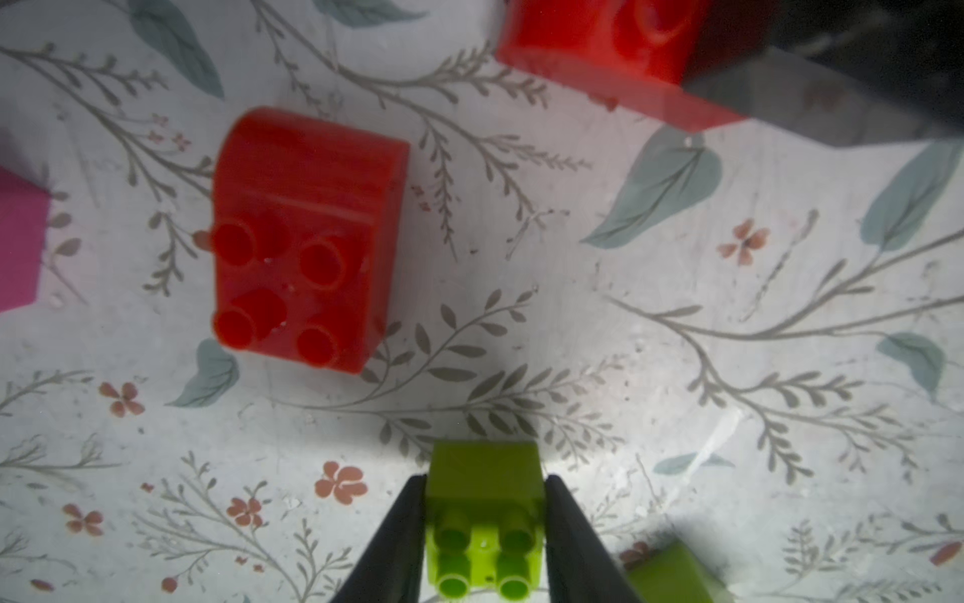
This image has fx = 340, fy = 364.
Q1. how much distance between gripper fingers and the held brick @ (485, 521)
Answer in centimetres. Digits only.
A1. 1.1

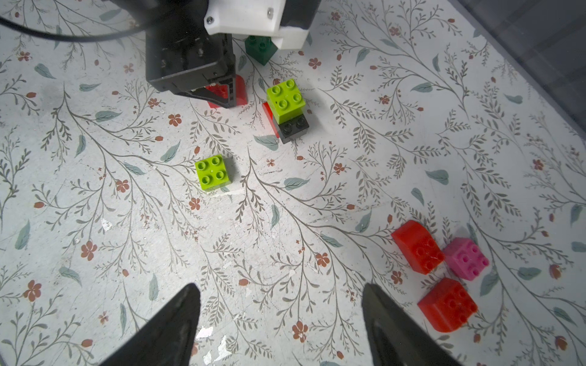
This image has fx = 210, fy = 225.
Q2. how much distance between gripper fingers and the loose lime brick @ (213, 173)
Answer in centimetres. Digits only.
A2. 17.1

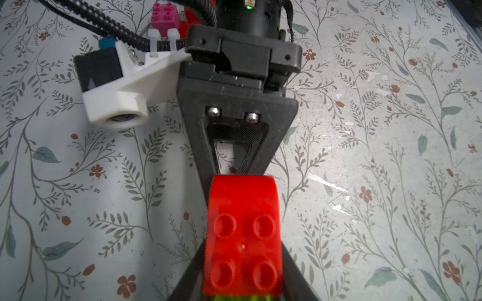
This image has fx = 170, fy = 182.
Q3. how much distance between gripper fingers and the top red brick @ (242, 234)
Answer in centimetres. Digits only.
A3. 3.0

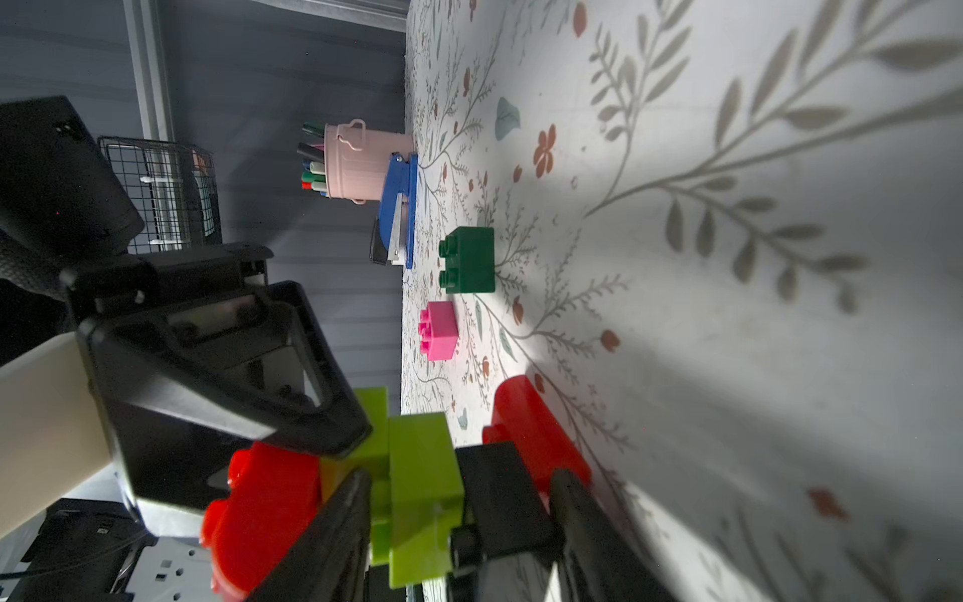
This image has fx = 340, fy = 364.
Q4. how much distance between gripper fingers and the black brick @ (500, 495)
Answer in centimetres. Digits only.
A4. 1.3

